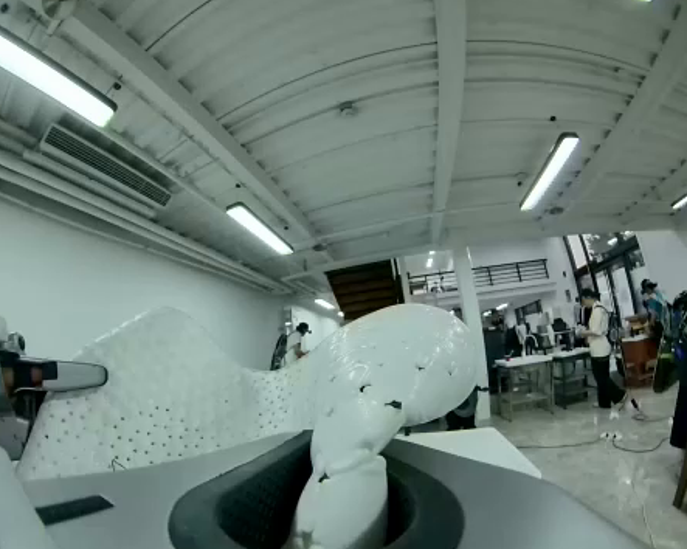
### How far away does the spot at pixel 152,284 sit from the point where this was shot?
about 229 centimetres

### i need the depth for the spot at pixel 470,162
about 221 centimetres

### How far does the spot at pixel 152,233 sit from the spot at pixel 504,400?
about 489 centimetres

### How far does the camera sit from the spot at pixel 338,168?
about 223 centimetres

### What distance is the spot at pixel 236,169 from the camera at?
about 180 centimetres

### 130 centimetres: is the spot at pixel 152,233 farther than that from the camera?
yes

